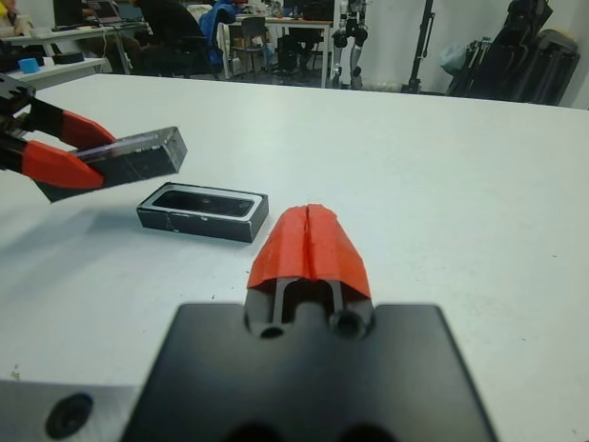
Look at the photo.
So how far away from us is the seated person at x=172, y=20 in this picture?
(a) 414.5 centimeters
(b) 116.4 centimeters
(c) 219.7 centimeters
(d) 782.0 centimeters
c
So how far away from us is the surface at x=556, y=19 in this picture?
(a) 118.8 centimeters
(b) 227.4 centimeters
b
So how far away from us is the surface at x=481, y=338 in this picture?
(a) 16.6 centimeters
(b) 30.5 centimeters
a
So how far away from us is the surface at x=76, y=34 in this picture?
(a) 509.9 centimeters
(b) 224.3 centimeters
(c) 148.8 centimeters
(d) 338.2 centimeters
b
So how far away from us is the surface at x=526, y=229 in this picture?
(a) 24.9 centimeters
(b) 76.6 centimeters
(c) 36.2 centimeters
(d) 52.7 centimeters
a
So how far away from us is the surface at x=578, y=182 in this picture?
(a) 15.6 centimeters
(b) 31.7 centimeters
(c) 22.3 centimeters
b
